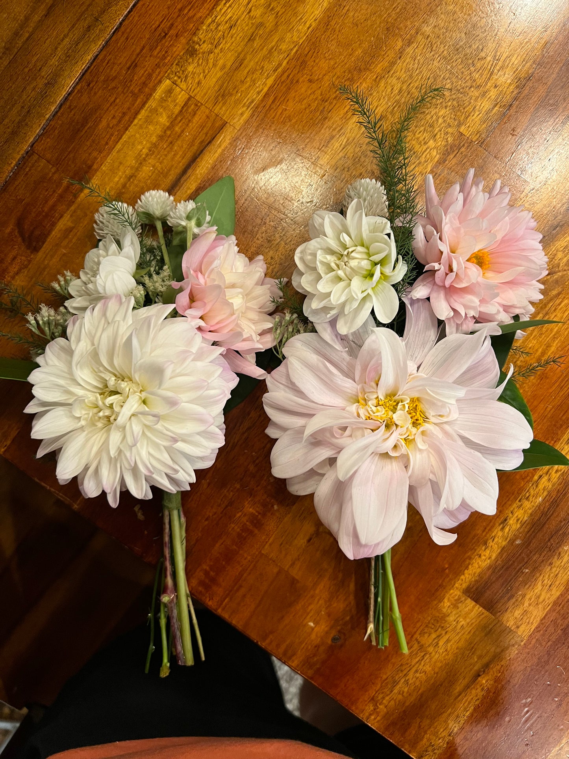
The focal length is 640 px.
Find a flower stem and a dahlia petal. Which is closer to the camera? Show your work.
Flower stem: at (180, 572), depth ≈ 35.5 cm
Dahlia petal: at (379, 496), depth ≈ 28.1 cm
Comparison: 28.1 < 35.5
Closer to the camera: dahlia petal
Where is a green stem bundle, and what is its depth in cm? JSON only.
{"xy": [174, 591], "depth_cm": 35.7}
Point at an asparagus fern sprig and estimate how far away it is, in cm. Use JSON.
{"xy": [395, 166], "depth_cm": 34.3}
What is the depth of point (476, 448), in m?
0.290
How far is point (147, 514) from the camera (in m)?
0.368
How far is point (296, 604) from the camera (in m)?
0.372
